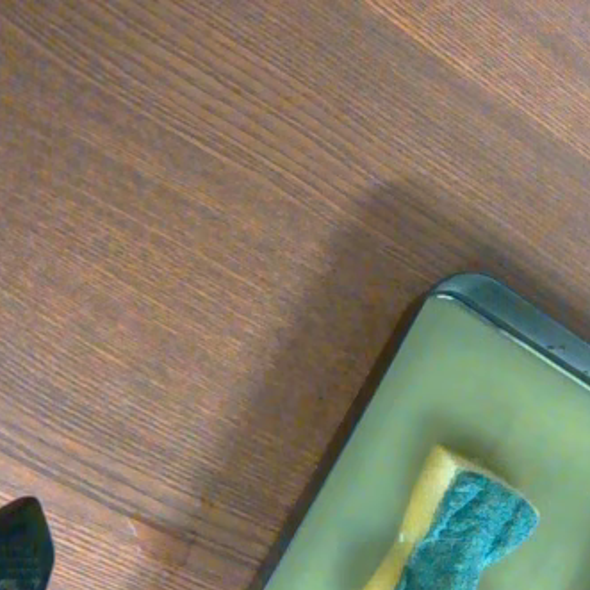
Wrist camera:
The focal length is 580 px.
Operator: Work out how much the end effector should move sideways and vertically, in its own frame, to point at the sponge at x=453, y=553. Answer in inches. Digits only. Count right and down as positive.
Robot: [2.1, 5.5]
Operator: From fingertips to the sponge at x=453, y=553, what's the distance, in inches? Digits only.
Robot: 7.6
